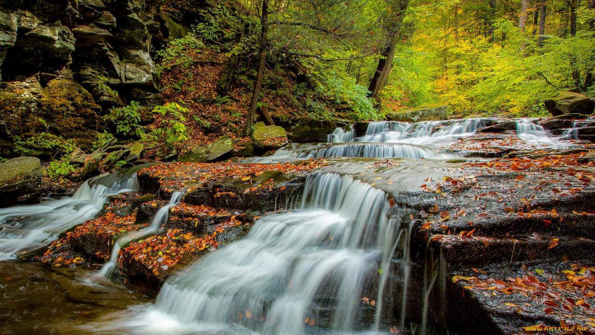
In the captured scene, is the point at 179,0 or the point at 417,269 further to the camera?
the point at 179,0

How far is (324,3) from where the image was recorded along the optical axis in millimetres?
8961

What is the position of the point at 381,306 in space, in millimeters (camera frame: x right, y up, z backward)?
(930, -1535, -3074)

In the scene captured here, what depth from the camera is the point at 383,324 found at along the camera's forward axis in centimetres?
299

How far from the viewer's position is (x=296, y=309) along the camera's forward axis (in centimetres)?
334

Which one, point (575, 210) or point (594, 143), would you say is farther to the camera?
point (594, 143)

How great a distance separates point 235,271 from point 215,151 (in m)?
6.28

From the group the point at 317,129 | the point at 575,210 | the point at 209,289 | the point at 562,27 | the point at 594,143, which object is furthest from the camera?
the point at 562,27

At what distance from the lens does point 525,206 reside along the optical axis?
3061 millimetres

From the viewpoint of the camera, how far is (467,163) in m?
5.27

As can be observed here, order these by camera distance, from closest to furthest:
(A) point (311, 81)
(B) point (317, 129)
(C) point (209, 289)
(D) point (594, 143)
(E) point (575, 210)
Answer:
(E) point (575, 210) < (C) point (209, 289) < (D) point (594, 143) < (B) point (317, 129) < (A) point (311, 81)

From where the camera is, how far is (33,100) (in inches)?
327

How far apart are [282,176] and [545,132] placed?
8.83 meters

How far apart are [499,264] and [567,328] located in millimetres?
732

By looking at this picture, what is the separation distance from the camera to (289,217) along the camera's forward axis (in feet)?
16.4

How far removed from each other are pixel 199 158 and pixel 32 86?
5.26m

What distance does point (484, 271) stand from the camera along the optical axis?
271cm

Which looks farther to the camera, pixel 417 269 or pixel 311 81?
pixel 311 81

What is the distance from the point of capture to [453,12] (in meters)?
22.4

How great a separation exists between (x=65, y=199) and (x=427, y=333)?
30.1 feet

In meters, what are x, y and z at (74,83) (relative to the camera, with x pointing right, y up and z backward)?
(-7.56, 2.86, -9.44)

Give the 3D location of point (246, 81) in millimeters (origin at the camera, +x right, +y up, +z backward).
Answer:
(-2562, 4341, -14039)

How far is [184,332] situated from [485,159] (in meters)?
6.40
